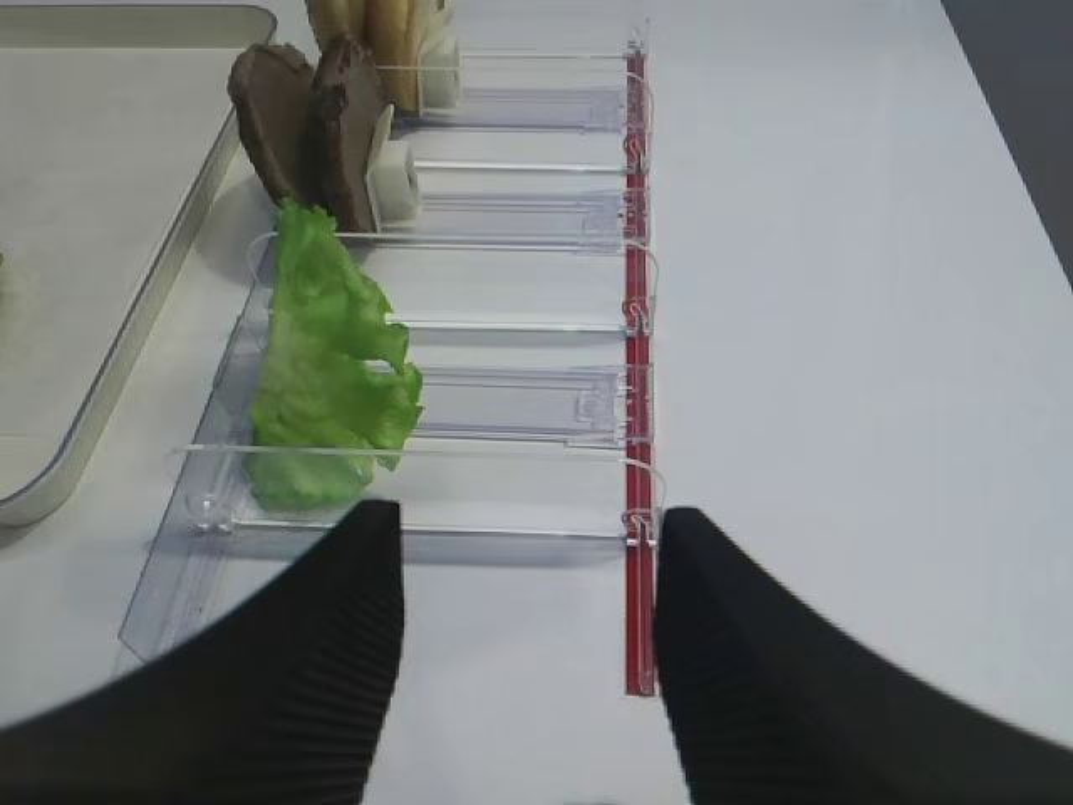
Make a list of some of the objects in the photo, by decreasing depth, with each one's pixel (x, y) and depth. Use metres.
white tray: [118, 136]; 0.475 m
bread slice: [391, 27]; 0.409 m
bread slice: [270, 88]; 0.365 m
bread slice: [351, 98]; 0.357 m
green lettuce leaf: [334, 373]; 0.291 m

